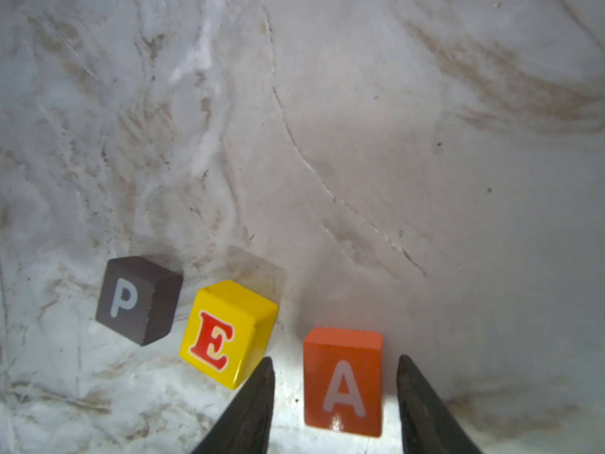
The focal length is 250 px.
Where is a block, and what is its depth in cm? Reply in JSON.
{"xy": [342, 353], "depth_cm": 9.3}
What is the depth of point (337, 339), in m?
0.098
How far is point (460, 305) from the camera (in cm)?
9.7
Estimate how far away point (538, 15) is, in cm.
9.2
